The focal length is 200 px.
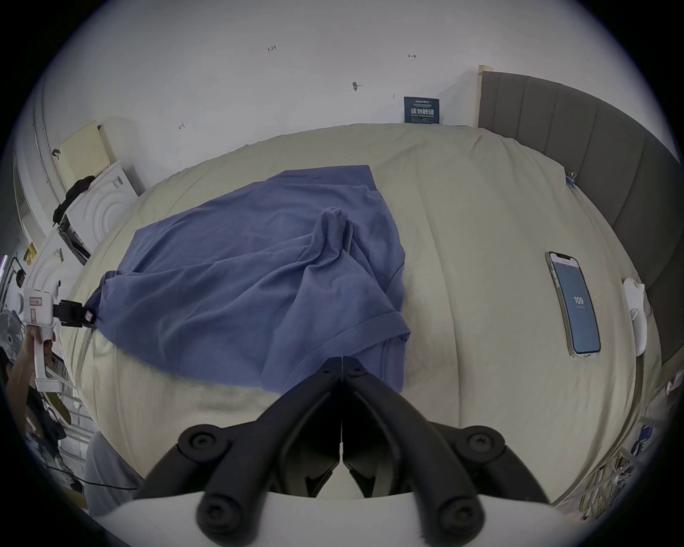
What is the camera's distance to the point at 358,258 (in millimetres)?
200

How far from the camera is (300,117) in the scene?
2.547ft

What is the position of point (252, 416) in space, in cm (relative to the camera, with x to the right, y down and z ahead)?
(-7.6, 12.1, 13.4)

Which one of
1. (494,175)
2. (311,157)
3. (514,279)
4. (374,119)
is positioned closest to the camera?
(514,279)

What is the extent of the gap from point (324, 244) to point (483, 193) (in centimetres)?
28.1

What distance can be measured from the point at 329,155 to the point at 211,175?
0.438m

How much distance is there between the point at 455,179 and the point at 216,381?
0.448 m

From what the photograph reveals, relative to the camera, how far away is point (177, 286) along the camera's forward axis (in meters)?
0.202

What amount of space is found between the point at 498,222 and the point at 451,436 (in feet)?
0.938

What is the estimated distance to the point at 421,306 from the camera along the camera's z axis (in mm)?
176

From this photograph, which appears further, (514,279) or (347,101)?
(347,101)

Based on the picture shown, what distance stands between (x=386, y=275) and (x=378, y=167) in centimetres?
26.2

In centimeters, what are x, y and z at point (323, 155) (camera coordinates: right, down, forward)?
(-4.6, -29.1, 44.2)

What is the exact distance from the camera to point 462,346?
14.7 centimetres

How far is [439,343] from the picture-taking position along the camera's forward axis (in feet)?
0.501

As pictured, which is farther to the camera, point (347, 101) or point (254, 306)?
point (347, 101)

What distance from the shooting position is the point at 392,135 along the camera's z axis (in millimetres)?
507

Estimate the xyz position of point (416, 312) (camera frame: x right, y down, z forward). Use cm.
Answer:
(6.8, 3.5, 17.3)

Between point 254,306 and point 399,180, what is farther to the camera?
point 399,180

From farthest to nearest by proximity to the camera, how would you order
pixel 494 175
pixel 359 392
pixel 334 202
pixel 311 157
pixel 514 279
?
1. pixel 311 157
2. pixel 494 175
3. pixel 334 202
4. pixel 514 279
5. pixel 359 392

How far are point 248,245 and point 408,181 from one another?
0.268 meters

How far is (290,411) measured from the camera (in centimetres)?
6.1

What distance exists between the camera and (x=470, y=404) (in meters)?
0.117
